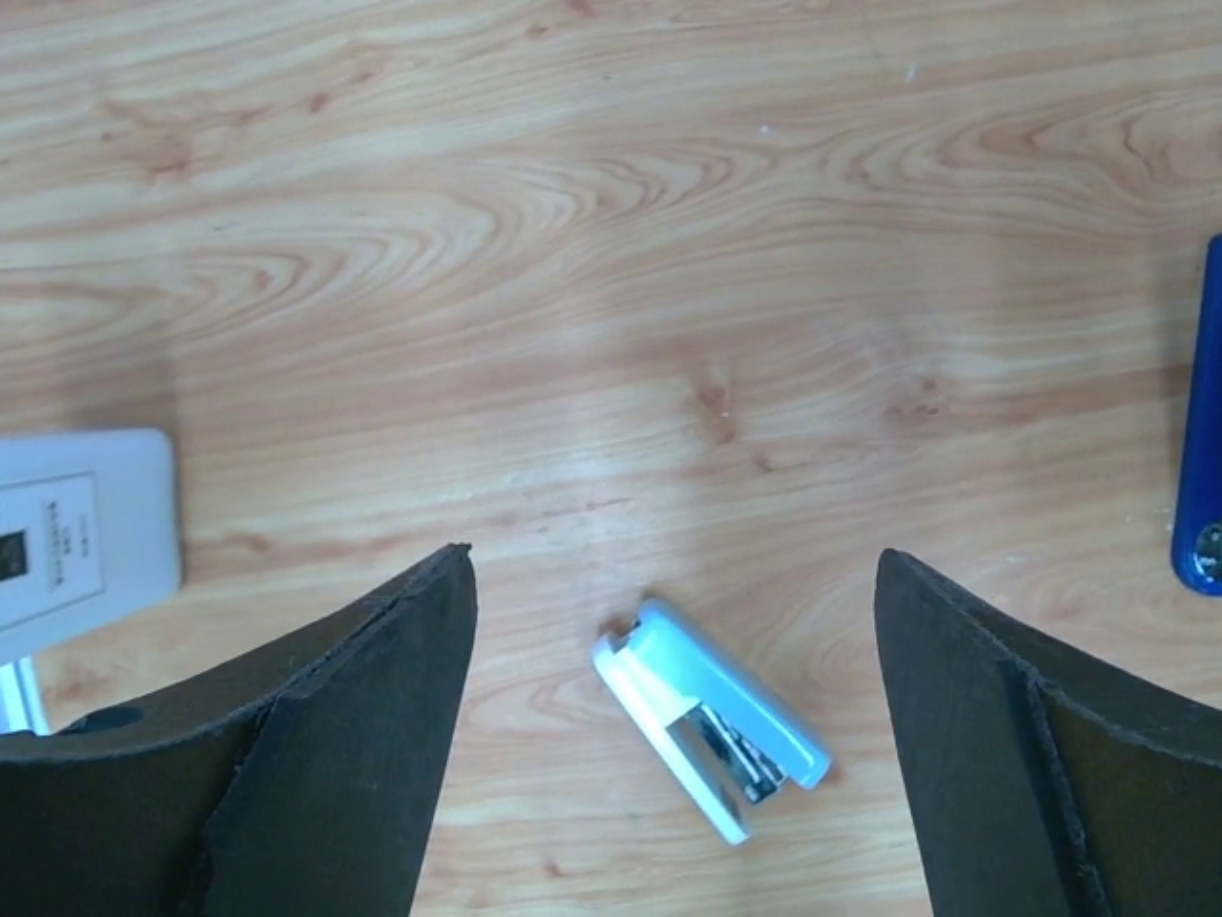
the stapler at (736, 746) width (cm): 4.9
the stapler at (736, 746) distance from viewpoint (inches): 13.4
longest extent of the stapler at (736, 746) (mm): 95
